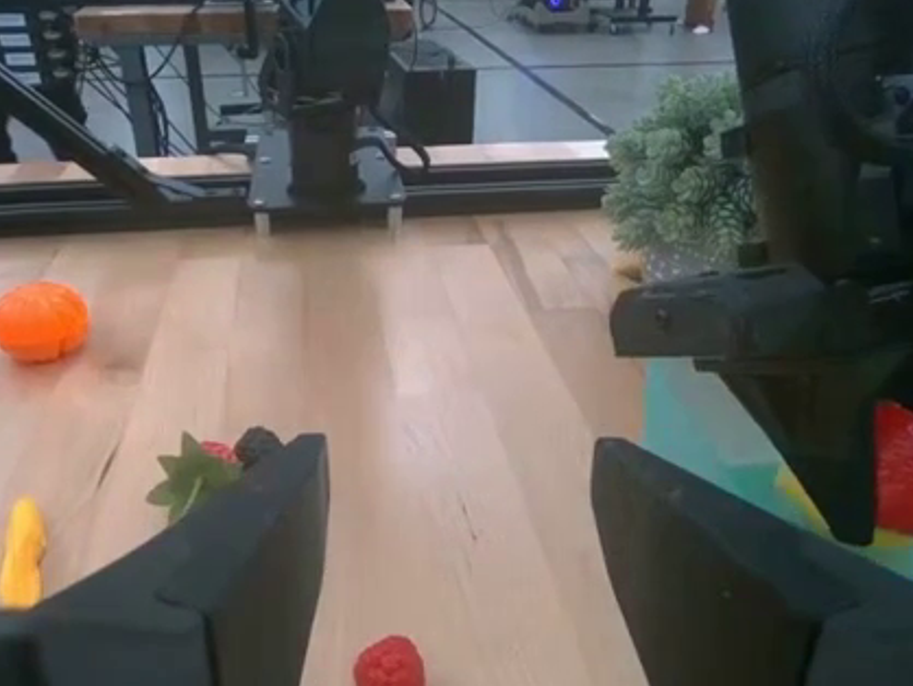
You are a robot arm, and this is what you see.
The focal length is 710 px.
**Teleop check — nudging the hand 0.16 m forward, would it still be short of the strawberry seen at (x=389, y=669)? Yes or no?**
No

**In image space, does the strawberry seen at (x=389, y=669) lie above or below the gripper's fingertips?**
In the image, the strawberry seen at (x=389, y=669) is below the gripper's fingertips.

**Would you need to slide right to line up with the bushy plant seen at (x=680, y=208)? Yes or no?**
Yes

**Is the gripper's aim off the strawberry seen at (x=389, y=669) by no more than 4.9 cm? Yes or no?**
No

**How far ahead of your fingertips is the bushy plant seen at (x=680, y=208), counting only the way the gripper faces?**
The bushy plant seen at (x=680, y=208) is 28.7 cm ahead.

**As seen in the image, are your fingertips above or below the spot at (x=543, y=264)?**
In the image, the fingertips are below the spot at (x=543, y=264).

